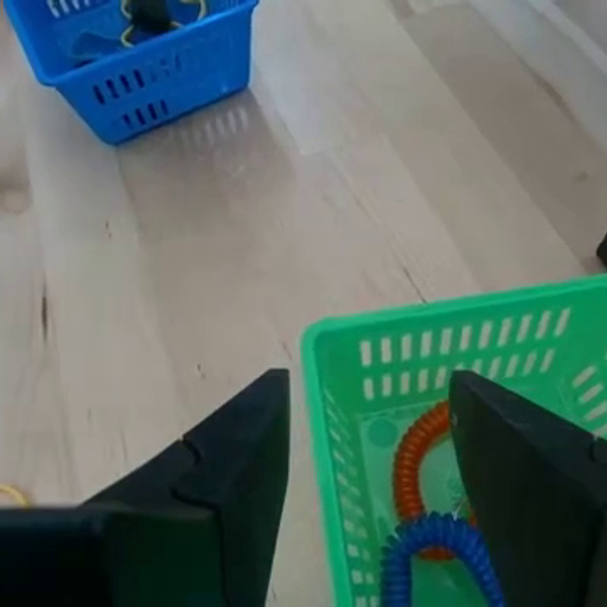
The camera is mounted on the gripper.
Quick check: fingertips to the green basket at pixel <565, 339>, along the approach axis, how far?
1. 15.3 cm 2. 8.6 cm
2.

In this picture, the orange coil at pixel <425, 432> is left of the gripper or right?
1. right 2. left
1.

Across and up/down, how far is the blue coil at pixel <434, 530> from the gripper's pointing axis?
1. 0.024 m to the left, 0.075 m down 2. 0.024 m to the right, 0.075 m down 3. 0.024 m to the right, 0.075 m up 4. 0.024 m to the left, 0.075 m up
2.

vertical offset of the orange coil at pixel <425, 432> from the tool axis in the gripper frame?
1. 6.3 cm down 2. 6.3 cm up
1.

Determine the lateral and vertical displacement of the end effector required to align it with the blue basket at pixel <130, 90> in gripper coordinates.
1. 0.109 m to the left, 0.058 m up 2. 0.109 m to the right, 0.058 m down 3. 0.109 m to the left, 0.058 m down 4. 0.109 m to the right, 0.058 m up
1.

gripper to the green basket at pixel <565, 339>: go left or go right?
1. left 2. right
2.

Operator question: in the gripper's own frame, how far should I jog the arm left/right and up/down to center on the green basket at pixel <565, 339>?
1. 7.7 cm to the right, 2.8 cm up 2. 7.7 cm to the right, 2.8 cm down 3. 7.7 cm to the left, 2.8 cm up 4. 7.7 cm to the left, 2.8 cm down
2.

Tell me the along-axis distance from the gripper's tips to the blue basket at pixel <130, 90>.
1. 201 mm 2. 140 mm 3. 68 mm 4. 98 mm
1.

